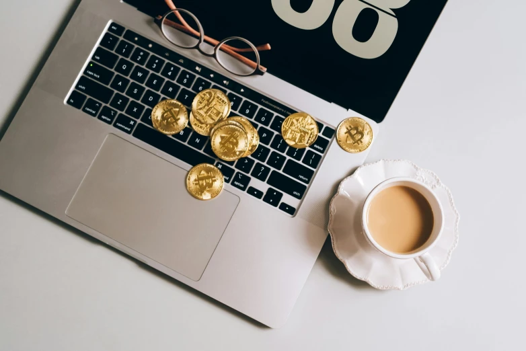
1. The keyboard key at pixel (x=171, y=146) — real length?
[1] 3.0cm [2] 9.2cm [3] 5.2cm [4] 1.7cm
2
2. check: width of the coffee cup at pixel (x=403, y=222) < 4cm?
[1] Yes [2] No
2
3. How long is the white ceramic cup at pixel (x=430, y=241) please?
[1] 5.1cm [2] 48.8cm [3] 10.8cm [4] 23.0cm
3
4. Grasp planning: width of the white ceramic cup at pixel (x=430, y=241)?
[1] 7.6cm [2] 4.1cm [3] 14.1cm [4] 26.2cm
1
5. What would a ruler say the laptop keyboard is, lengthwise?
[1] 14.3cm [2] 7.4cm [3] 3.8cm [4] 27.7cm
4
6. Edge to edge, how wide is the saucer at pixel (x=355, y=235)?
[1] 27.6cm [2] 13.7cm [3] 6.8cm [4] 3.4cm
2
